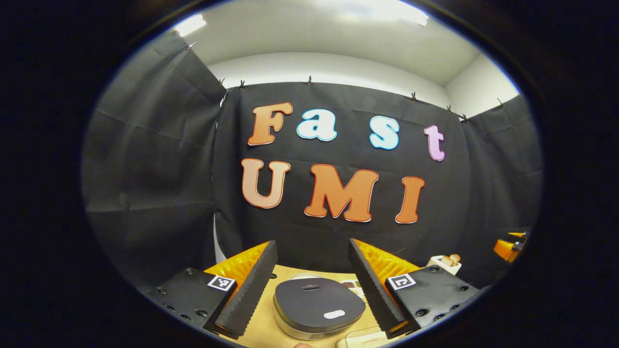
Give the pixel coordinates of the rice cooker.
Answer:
[317, 309]

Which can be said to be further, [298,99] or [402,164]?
[298,99]

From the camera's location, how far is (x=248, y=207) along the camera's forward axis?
0.89m

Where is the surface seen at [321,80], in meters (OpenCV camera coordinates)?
(0.103, -0.777, 0.895)

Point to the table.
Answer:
(263, 324)

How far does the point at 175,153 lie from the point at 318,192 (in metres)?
0.82

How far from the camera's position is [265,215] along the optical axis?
85.1 cm

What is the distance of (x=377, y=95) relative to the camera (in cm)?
84.0

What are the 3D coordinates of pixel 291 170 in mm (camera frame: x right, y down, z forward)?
(-86, -37, 835)

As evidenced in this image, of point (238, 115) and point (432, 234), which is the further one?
point (238, 115)

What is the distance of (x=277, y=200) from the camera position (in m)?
0.84

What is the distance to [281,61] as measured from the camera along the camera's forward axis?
3.072 ft

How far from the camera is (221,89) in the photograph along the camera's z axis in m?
0.84

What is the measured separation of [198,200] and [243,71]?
3.992 ft

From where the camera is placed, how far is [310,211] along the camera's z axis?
2.584ft

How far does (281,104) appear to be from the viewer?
895mm

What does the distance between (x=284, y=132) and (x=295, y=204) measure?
0.48m

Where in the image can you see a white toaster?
(443, 262)

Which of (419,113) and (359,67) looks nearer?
(419,113)

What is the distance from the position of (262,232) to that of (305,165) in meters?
0.53
